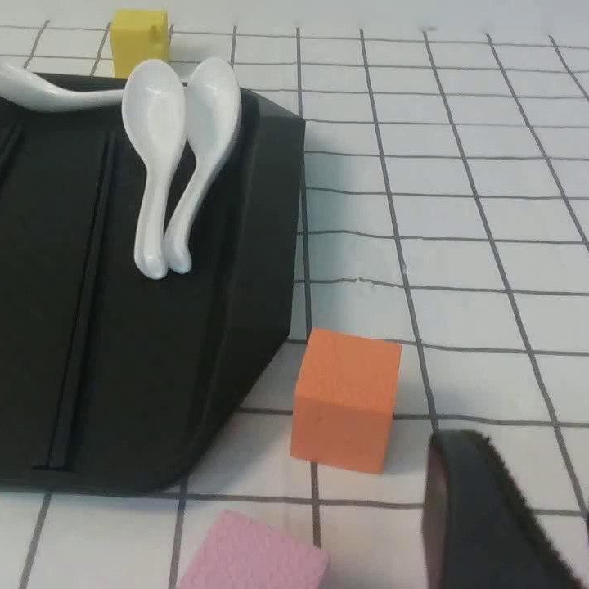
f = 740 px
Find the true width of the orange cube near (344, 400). around 37 millimeters
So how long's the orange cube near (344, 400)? around 53 millimeters
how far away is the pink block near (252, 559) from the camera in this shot around 235 millimeters
